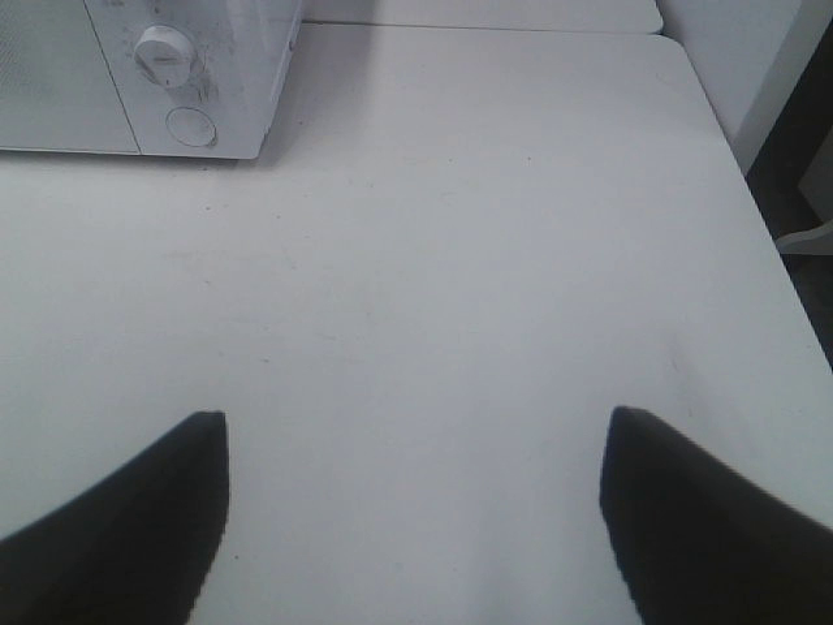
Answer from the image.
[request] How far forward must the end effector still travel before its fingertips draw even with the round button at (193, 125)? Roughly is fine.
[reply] That'd be 40 cm.
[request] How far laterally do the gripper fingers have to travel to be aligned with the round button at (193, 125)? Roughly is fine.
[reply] 16 cm to the left, approximately.
